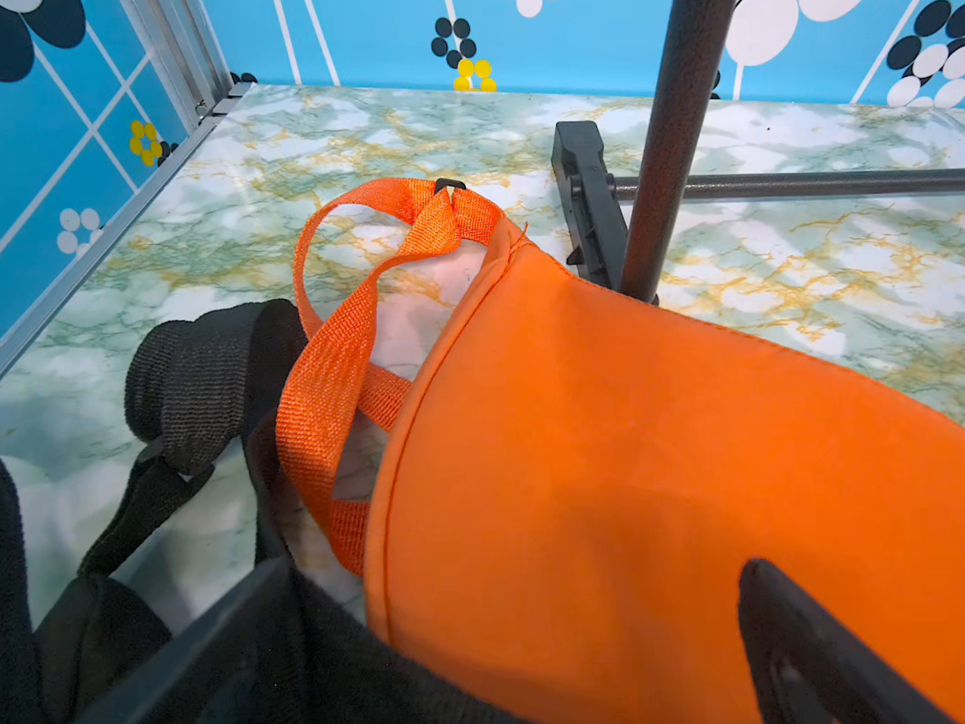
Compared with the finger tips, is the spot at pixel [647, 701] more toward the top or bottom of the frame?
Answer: bottom
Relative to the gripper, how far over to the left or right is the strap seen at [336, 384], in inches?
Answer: left: 2.5
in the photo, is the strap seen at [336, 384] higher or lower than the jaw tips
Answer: higher
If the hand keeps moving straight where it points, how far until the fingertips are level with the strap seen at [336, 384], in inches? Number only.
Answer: 3.3
